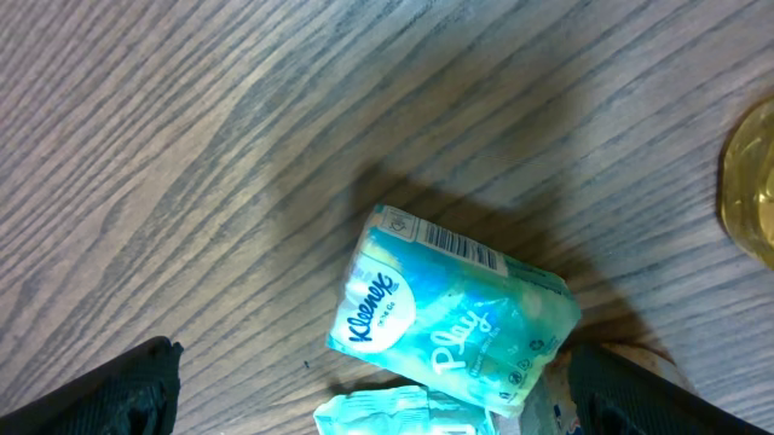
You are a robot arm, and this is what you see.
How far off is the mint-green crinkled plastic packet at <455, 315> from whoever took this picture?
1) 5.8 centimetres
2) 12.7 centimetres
2)
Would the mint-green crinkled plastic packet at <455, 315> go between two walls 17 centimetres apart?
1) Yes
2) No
1)
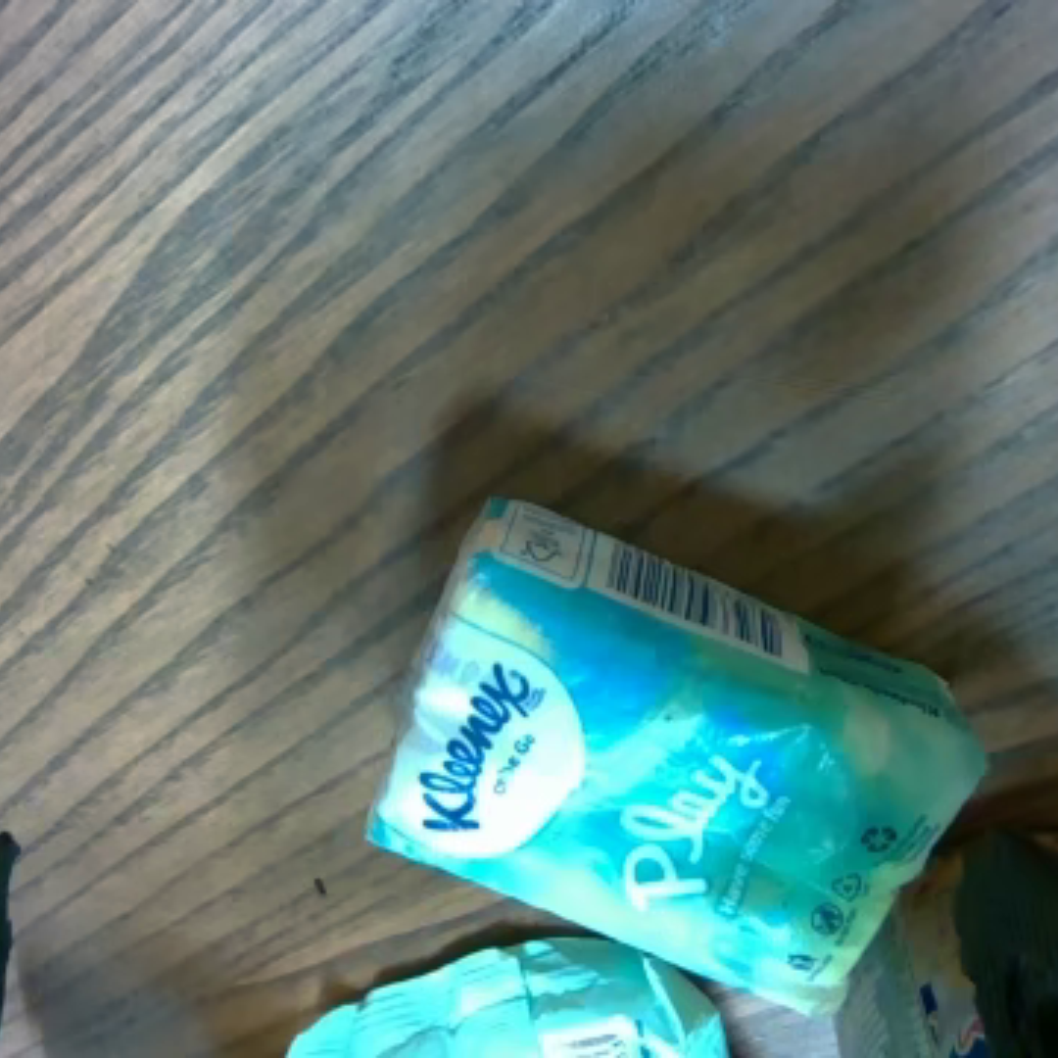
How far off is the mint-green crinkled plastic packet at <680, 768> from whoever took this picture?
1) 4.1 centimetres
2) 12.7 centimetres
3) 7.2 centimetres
2)
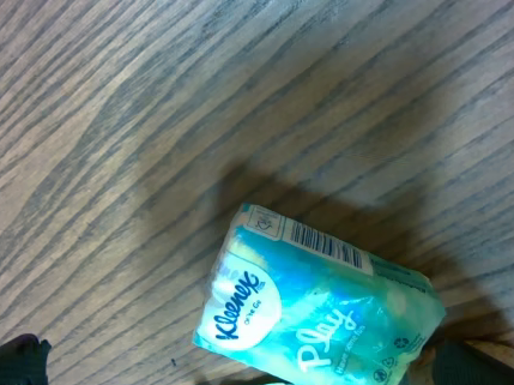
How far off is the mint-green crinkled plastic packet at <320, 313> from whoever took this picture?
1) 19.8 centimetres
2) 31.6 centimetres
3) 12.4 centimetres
3)
